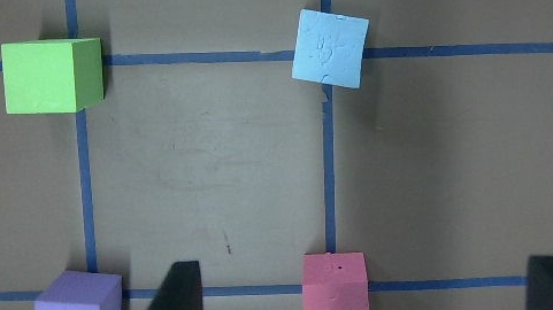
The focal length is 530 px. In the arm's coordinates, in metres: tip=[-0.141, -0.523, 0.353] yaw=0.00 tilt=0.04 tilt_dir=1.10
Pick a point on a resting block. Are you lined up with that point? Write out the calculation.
Resting block: at (52, 76)
Where the gripper would land: (328, 108)
Error right in the picture ≈ -0.237 m
Error up in the picture ≈ 0.041 m
Picture right, in the arm's axes = (cos(yaw), sin(yaw)) = (cos(0.00), sin(0.00)) = (1.000, 0.000)
Picture up, in the arm's axes = (-sin(yaw), cos(yaw)) = (0.000, 1.000)
Move = error right × picture right + error up × picture up = -0.237 × (1.000, 0.000) + 0.041 × (0.000, 1.000) = (-0.237, 0.041) m
Target = tip + move = (-0.141, -0.523) + (-0.237, 0.041) = (-0.378, -0.482) m
Distance to move = √((-0.237)² + 0.041²) = 0.241 m
Lined up (within 0.02 m)? 0.241 ≥ 0.02, so no
